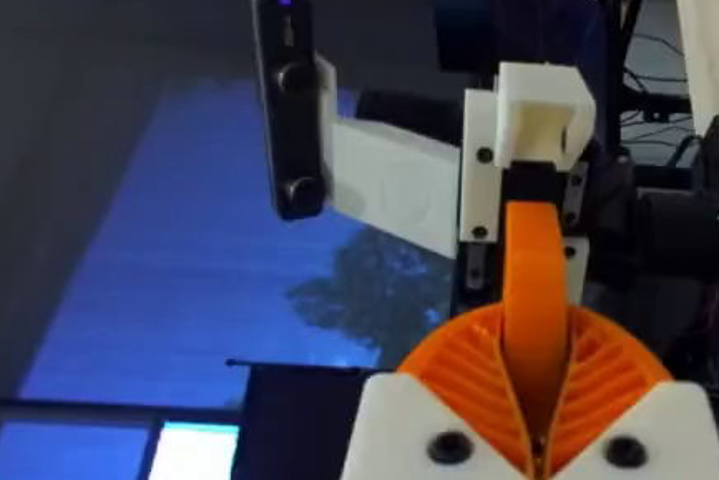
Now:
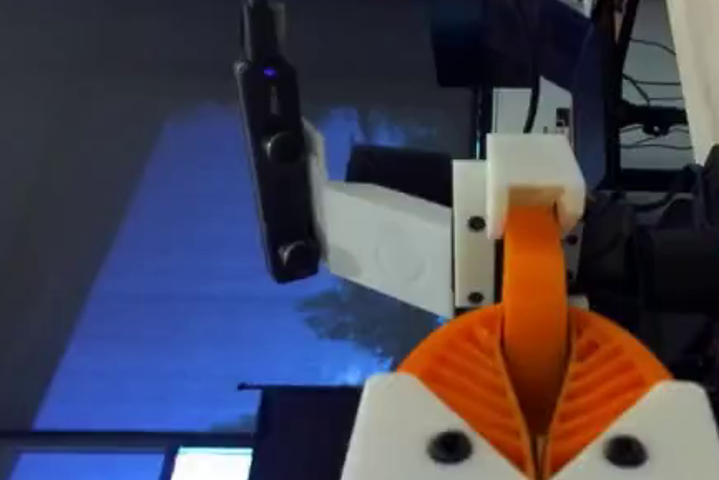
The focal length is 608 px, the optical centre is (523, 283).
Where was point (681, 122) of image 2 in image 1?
[682, 107]
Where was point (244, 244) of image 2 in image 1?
[239, 222]
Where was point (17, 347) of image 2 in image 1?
[4, 316]
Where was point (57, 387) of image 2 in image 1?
[44, 357]
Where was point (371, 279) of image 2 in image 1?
[375, 218]
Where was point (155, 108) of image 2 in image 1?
[153, 81]
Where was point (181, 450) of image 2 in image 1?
[167, 425]
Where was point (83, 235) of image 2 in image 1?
[76, 205]
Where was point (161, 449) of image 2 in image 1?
[147, 423]
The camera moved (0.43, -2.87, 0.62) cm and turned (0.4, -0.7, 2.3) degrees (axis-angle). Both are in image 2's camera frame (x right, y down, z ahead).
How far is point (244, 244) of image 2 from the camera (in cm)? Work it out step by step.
Same point in image 1: (239, 222)
Lens distortion: small
With the camera's turn undone = (239, 222) rotated by (-0.4, 0.7, -2.3) degrees = (246, 238)
Disparity in y = 238 − 244 = -6 px, too small to triangulate
Depth by eye ≈ 250.8 cm
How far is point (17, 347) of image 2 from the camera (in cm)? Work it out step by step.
Same point in image 1: (4, 316)
Lens distortion: small
With the camera's turn undone = (4, 316) rotated by (-0.4, 0.7, -2.3) degrees = (18, 340)
Disparity in y = 340 − 347 = -7 px, too small to triangulate
Depth by eye ≈ 236.2 cm
